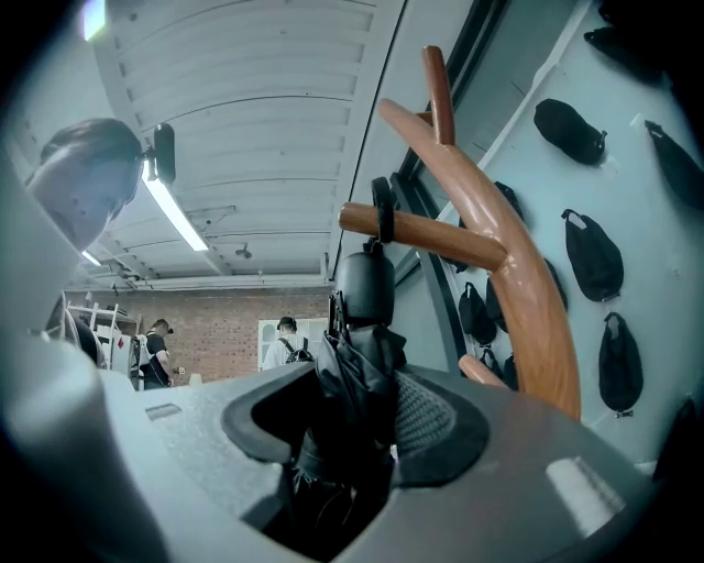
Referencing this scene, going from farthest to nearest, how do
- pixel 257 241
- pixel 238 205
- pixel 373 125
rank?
pixel 257 241, pixel 238 205, pixel 373 125

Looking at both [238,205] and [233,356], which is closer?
[238,205]

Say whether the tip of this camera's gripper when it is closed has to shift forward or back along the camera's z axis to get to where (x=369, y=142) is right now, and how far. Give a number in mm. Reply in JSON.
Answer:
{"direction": "forward", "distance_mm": 848}

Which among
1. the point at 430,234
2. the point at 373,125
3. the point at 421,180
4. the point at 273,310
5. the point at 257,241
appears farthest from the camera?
the point at 273,310

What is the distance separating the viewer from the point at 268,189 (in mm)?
1472

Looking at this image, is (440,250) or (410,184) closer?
(440,250)

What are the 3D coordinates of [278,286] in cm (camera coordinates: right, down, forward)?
(-117.1, 8.5, 257.4)

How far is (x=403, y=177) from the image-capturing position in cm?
114.9

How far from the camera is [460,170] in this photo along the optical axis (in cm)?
8.7

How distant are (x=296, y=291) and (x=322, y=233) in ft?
3.81

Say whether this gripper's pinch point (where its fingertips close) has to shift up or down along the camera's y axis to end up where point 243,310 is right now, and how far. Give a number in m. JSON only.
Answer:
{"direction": "down", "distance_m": 0.444}

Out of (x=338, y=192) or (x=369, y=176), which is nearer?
(x=369, y=176)

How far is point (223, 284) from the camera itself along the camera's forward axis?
2346 millimetres

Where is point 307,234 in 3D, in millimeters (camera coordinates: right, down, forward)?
(-602, -638, 2207)

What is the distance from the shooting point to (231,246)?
7.018 ft

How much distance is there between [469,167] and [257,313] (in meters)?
3.01

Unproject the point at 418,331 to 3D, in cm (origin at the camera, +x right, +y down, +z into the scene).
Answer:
(46.1, 34.6, 107.5)

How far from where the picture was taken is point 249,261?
8.280ft

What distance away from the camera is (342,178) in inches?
55.73

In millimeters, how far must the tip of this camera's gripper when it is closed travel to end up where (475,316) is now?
695

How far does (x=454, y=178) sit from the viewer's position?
9.0cm

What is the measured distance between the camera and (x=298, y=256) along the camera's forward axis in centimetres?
264.5

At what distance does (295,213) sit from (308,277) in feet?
3.48

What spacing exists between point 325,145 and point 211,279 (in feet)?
8.69

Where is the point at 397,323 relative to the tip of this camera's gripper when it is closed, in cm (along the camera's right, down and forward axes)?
(40.4, 31.3, 127.1)

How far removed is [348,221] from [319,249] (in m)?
2.54

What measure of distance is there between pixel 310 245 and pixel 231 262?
56.71 inches
